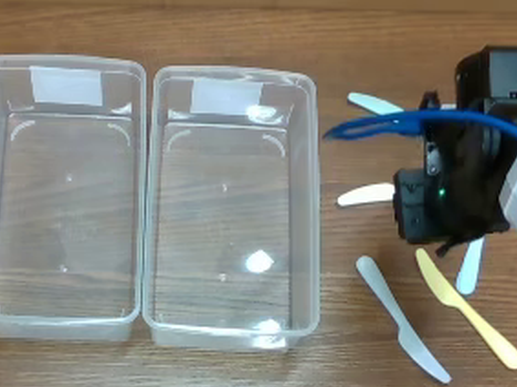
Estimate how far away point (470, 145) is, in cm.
62.6
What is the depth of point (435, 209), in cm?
75.2
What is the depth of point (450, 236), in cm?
77.5
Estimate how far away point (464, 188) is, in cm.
69.1
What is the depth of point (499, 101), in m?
0.660
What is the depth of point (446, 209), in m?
0.736
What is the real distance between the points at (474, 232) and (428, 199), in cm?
5.6
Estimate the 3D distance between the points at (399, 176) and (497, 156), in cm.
16.8
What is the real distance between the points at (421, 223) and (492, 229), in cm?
6.8
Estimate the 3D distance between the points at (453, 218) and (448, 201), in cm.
1.9
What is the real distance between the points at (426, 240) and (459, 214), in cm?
5.3
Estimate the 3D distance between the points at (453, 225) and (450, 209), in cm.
2.9
